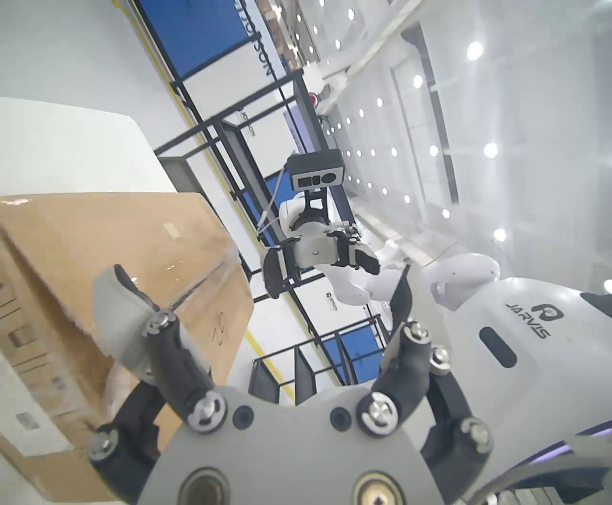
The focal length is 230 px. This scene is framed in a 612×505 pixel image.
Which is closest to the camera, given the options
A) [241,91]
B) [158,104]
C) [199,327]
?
[199,327]

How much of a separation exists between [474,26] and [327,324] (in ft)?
16.194

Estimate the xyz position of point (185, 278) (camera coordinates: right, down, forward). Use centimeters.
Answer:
(-12.0, 2.5, 25.5)

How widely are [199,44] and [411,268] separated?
10.812 feet

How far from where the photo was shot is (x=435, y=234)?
490.2 centimetres

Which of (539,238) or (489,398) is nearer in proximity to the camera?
(489,398)

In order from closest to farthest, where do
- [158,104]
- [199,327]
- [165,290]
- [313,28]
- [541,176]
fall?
[165,290] < [199,327] < [158,104] < [541,176] < [313,28]

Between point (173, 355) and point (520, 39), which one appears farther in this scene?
point (520, 39)

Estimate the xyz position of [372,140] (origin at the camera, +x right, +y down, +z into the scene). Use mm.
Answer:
(1834, -2667, 5180)

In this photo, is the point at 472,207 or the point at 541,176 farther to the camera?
the point at 472,207

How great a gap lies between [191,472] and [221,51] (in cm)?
326.3

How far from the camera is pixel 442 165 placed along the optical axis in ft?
14.092

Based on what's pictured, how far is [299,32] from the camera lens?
4.081 meters

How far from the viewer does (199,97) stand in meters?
2.536

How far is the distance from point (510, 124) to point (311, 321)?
432.0cm

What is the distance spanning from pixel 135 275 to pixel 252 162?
105.6 cm

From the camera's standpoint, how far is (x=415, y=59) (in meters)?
3.751

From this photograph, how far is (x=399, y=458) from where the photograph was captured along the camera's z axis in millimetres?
48

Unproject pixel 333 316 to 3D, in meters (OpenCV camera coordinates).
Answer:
(0.638, 0.917, 3.513)

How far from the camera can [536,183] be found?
130.67 inches

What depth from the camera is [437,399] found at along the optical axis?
74 millimetres

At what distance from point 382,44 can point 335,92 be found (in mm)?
1162

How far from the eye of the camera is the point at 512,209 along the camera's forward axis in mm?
3788
